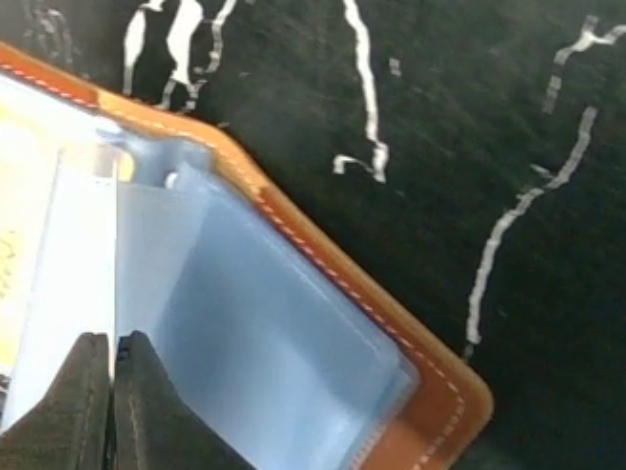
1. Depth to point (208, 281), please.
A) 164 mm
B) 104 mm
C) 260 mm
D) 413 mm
A) 164 mm
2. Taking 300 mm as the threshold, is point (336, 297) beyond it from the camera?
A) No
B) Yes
A) No
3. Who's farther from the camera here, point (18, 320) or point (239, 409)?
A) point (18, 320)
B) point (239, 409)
A) point (18, 320)
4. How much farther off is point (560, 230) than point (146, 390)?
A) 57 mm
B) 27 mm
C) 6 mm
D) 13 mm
B) 27 mm
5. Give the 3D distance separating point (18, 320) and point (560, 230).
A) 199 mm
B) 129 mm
B) 129 mm
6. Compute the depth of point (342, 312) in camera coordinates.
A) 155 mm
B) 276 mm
A) 155 mm
